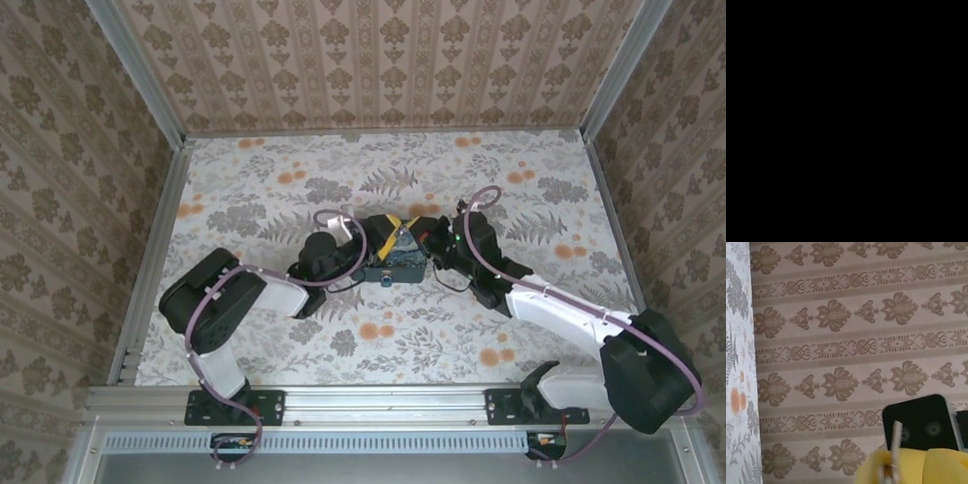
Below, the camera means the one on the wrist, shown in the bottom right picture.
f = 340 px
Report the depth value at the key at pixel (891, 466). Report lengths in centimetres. 11.5 centimetres.
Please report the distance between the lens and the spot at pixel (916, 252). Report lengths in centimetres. 71.1 centimetres.
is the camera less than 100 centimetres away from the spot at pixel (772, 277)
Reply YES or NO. YES.
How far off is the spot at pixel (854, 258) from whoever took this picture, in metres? 0.709 metres.
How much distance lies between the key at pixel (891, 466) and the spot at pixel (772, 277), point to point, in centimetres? 65.1 centimetres.
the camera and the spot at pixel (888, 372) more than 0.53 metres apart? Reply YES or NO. YES.
